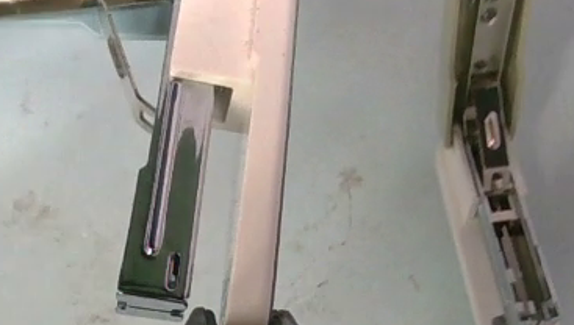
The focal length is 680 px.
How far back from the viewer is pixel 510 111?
11.03 inches

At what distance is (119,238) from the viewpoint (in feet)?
0.971

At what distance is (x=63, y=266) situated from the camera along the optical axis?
0.950 ft

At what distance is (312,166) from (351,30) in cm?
8.5

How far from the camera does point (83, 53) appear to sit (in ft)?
1.178

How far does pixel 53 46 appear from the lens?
364mm

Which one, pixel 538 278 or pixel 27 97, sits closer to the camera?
pixel 538 278

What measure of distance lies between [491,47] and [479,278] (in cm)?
8.9

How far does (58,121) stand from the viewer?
335 millimetres

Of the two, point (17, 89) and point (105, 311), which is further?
point (17, 89)

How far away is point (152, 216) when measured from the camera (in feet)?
0.457

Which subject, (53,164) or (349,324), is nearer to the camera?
(349,324)

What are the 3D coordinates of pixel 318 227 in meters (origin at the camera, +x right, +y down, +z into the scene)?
(0.013, 0.029, 0.294)

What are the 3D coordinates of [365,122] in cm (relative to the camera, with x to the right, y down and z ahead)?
(3.6, -1.8, 32.4)

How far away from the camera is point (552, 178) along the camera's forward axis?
30.2 centimetres

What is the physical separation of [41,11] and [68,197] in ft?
0.518

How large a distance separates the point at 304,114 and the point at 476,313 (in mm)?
124

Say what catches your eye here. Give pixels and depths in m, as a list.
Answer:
- opened blue-and-white plastic stapler (261, 105): 0.146 m
